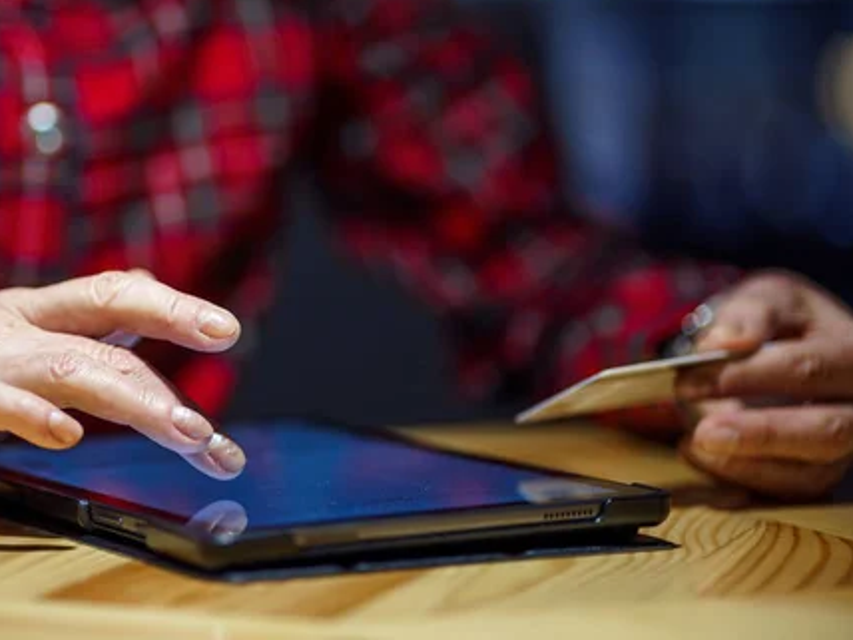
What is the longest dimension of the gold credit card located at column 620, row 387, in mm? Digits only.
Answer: 86
